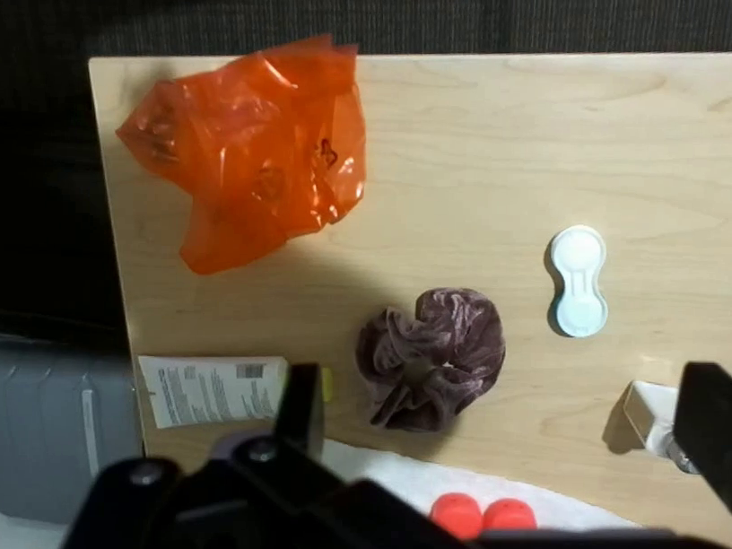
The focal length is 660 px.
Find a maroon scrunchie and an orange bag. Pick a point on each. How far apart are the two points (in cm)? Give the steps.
Maroon scrunchie: pixel (431, 360), depth ≈ 38.0 cm
Orange bag: pixel (260, 152), depth ≈ 34.9 cm
Gap in the image plane ≈ 14.5 cm
Depth gap = 38.0 − 34.9 = 3.1 cm
Distance = √(gap in the image plane² + depth gap²) = √(14.5² + 3.1²) = 14.8 cm
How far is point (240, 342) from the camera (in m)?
0.427
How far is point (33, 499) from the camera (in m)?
1.155
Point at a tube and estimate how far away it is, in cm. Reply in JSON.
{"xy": [216, 391], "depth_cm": 41.8}
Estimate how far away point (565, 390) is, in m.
0.424
